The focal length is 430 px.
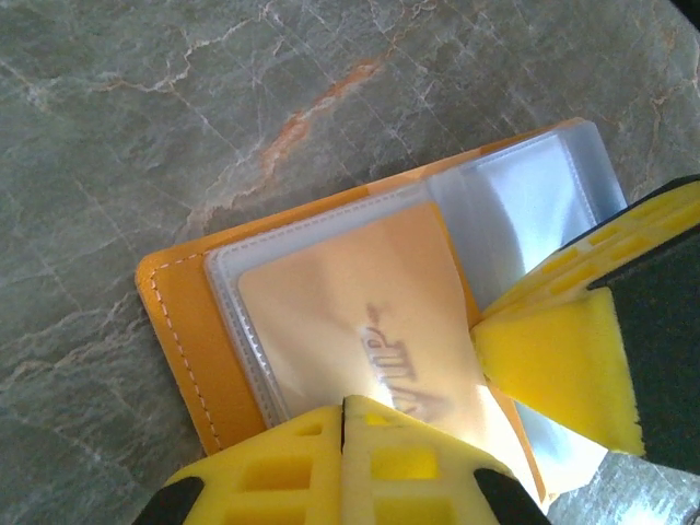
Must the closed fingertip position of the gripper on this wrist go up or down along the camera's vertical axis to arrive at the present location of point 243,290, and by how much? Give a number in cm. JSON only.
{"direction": "up", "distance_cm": 2.9}

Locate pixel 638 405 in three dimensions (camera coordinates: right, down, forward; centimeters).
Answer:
(5.6, 2.7, 8.1)

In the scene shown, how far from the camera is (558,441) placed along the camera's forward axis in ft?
0.399

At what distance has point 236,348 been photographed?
0.300ft

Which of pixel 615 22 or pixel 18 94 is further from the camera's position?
pixel 615 22

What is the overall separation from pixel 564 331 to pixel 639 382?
15 mm

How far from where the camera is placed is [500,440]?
0.111m

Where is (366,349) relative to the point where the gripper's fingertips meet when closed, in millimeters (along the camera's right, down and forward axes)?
(4, -15, 8)

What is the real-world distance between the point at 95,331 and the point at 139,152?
0.040m

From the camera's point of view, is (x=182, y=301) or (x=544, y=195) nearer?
(x=182, y=301)

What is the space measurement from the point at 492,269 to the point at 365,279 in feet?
0.140

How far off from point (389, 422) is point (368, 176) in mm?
69

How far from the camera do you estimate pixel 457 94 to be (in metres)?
0.145

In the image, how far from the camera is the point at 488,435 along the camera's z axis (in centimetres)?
11.0

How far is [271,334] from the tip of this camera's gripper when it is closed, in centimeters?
2.6

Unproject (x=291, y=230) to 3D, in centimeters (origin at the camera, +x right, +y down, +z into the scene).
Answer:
(-1.2, -0.8, 10.0)

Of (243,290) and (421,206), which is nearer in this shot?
(243,290)

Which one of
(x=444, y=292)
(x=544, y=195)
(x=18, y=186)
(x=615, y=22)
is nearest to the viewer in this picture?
(x=18, y=186)

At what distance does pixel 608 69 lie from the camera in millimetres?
191

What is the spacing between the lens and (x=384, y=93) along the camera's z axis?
0.131 metres

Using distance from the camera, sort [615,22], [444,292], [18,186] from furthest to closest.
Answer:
[615,22], [444,292], [18,186]

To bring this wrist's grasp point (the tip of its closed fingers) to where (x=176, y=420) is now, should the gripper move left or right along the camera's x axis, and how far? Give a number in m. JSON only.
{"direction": "left", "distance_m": 0.036}

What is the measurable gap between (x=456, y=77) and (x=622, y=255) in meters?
0.087

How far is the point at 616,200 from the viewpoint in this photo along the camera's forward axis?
15.2cm

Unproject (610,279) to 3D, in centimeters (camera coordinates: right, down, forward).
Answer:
(5.0, 0.3, 8.0)

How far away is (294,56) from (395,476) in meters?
0.107

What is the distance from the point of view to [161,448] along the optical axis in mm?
87
